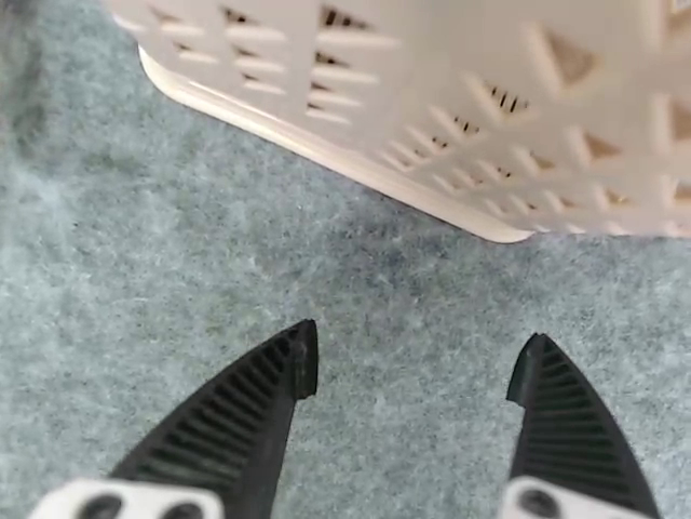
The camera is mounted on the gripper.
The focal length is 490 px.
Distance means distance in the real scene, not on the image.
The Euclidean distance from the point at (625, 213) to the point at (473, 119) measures 38 mm.
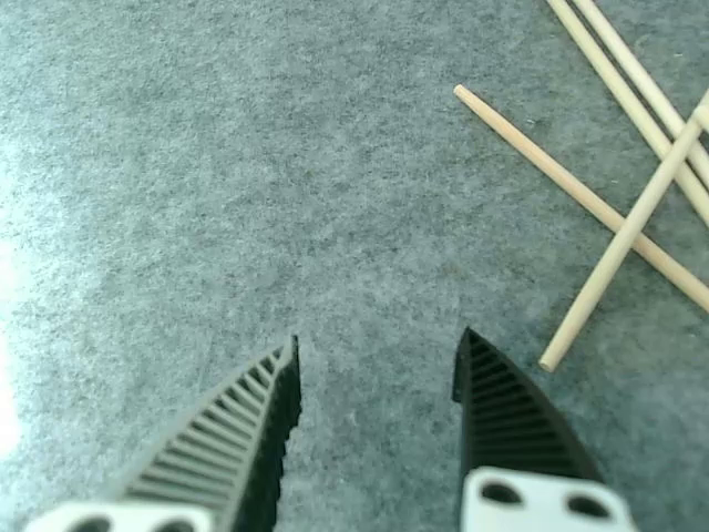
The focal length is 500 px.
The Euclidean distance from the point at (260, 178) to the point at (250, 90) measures 44 mm.
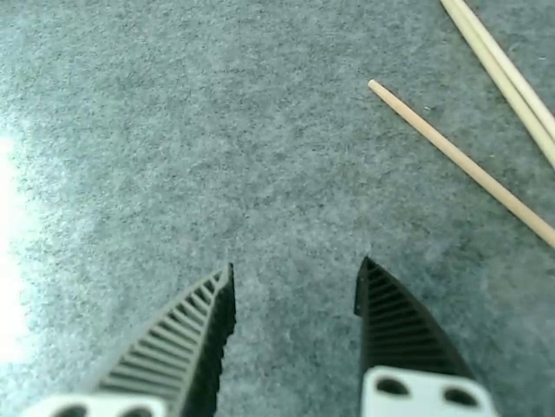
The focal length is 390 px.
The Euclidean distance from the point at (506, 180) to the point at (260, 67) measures 130 mm.
